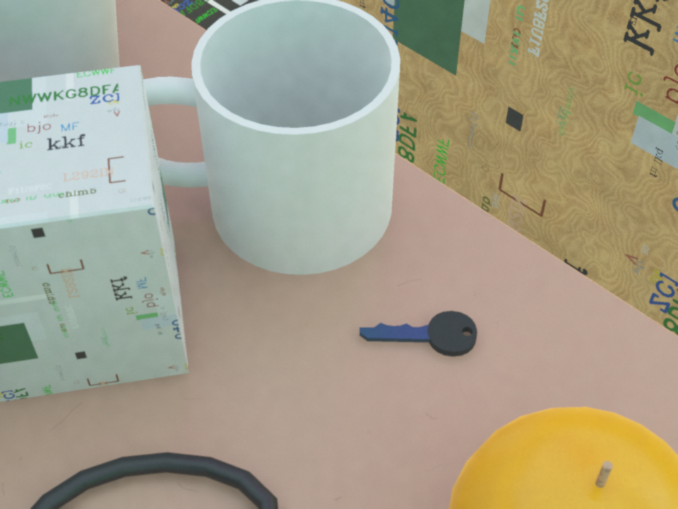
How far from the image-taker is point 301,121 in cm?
44.1

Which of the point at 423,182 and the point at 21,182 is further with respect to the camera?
the point at 423,182

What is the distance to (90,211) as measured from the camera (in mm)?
306

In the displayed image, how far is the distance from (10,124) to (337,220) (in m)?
0.12

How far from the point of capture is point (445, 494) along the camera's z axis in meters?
0.35

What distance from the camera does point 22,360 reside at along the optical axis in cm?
35.5

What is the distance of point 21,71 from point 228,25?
0.260 feet

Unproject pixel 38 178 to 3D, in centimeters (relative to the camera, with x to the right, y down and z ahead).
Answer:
(-9.0, -2.3, 31.5)

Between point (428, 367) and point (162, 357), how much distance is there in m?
0.10

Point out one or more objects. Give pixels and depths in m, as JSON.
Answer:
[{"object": "mug", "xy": [292, 172], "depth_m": 0.363}]

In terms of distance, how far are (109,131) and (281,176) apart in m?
0.07

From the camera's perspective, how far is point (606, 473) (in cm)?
26.9

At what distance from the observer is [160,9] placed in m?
0.51

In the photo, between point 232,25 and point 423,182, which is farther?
point 423,182

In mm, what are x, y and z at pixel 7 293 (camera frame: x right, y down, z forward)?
(-103, 12, 326)

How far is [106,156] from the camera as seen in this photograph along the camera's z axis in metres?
0.32

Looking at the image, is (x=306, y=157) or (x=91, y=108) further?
(x=306, y=157)

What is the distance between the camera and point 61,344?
35.2 centimetres
